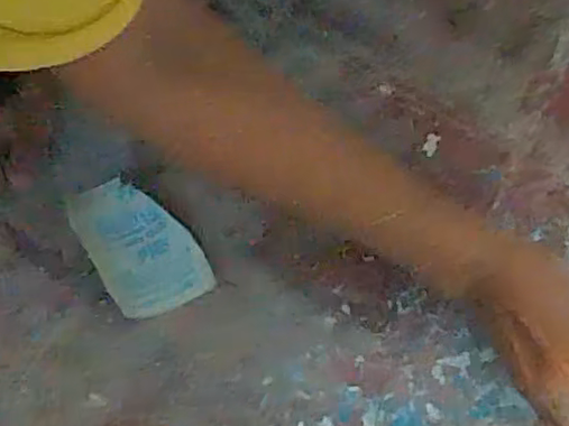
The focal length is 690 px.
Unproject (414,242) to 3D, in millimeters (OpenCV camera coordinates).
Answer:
(88, 20, 476)

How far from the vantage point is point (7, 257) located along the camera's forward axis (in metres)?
0.46

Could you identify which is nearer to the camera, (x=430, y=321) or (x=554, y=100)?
(x=430, y=321)

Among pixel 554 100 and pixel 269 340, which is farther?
pixel 554 100

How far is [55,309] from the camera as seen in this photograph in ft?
1.48

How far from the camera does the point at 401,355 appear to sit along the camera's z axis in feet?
1.48

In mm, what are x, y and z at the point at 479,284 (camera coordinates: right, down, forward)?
(129, 47, 468)

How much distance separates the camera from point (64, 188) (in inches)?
18.12

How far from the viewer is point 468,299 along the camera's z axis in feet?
1.52

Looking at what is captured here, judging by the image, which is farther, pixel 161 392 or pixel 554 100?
pixel 554 100

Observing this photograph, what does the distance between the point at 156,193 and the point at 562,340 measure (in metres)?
0.26

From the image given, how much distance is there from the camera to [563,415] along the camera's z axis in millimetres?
377

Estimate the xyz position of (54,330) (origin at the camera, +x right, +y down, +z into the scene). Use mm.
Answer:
(-150, 76, 450)

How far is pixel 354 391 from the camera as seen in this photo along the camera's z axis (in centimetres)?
44.3

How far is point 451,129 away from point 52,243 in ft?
0.95

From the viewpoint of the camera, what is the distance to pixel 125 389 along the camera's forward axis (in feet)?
1.44

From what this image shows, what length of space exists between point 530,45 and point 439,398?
272 millimetres

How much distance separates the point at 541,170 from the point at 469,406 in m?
0.17

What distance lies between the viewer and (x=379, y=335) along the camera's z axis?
0.45 m

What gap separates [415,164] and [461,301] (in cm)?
10.0

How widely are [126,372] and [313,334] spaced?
0.402 feet
